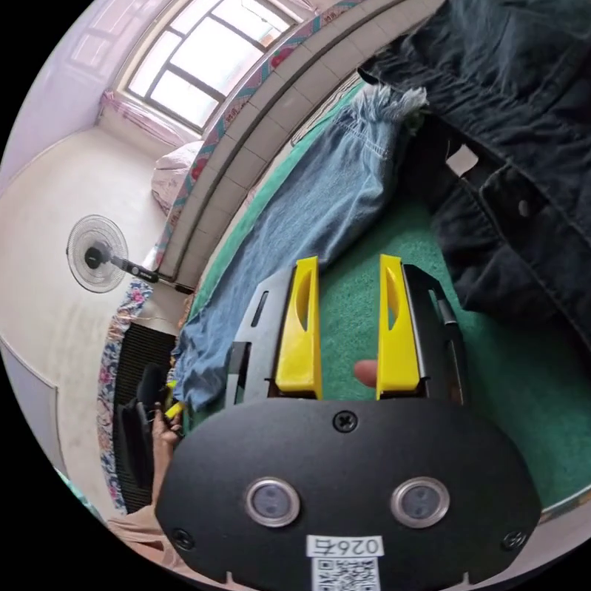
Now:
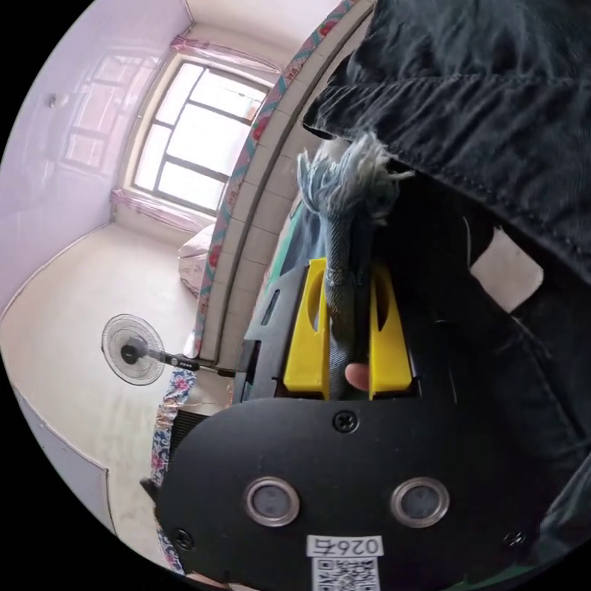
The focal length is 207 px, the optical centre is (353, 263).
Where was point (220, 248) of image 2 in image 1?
[205, 162]
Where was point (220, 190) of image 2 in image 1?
[212, 107]
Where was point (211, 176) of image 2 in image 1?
[207, 92]
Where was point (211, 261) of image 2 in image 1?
[193, 173]
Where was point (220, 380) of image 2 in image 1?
[176, 296]
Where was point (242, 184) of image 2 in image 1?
[246, 105]
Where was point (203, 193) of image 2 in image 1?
[193, 108]
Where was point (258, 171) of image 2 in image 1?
[266, 96]
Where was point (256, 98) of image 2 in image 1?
[277, 27]
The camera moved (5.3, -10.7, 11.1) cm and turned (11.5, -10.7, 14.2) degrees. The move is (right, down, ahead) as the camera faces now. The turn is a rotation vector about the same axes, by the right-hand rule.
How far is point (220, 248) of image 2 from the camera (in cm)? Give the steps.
Match in image 1: (205, 162)
Lens distortion: too large to triangulate
Estimated depth: about 136.4 cm
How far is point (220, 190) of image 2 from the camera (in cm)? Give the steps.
Match in image 1: (212, 107)
Lens distortion: too large to triangulate
Estimated depth: about 324.8 cm
